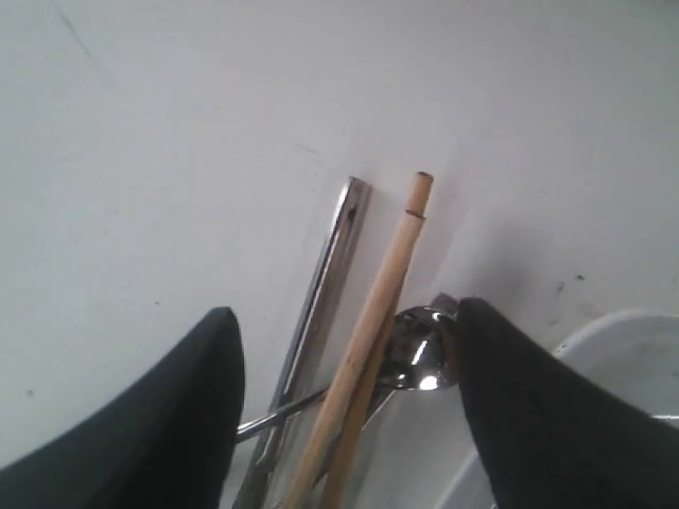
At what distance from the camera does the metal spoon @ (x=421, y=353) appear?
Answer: 0.183 metres.
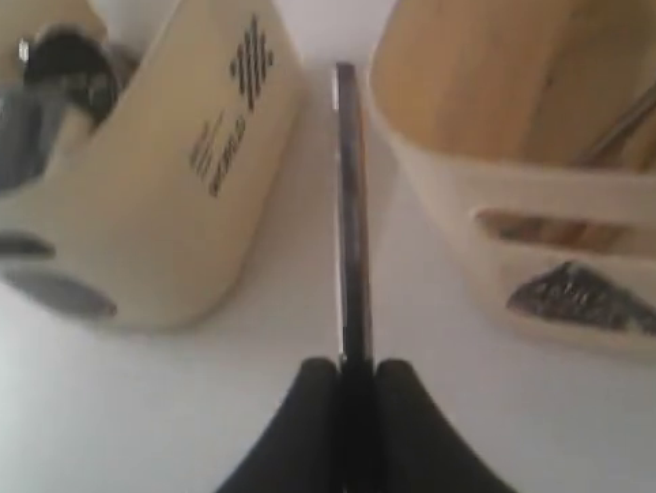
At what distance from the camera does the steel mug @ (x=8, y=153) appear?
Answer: 0.367 metres.
